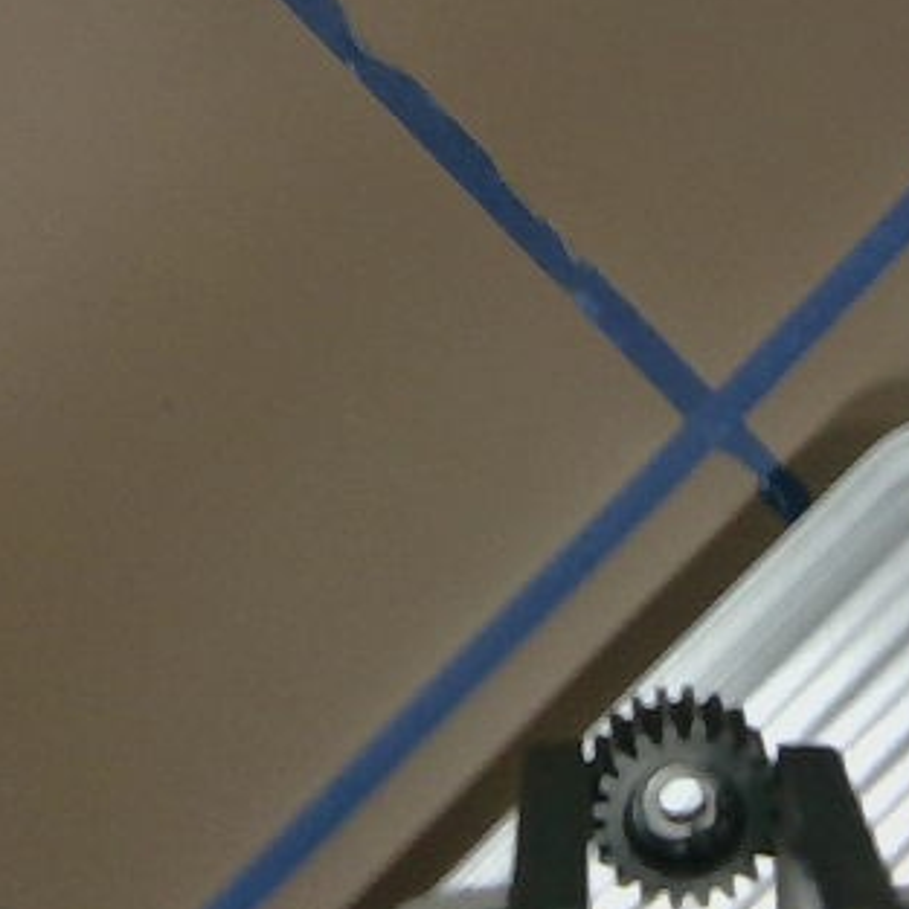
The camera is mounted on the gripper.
| true width of the bearing gear (cm) | 1.9 |
| the bearing gear depth estimate (cm) | 14.8 |
